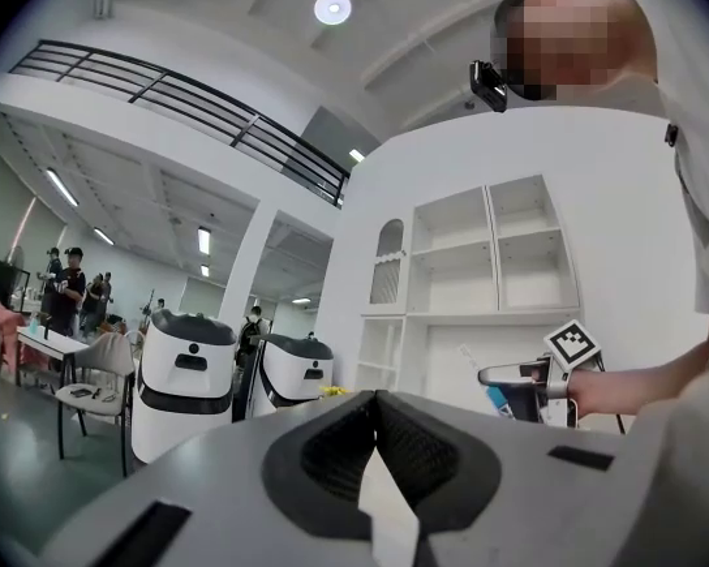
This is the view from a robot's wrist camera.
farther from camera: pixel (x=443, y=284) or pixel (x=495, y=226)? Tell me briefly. Pixel (x=443, y=284), I'd say.
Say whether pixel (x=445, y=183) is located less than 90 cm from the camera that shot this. no
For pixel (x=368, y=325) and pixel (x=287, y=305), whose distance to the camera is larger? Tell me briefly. The farther one is pixel (x=287, y=305).
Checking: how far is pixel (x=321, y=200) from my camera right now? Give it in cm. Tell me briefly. The depth is 234.9 cm.
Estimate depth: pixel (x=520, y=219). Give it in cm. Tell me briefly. 82.7 cm.
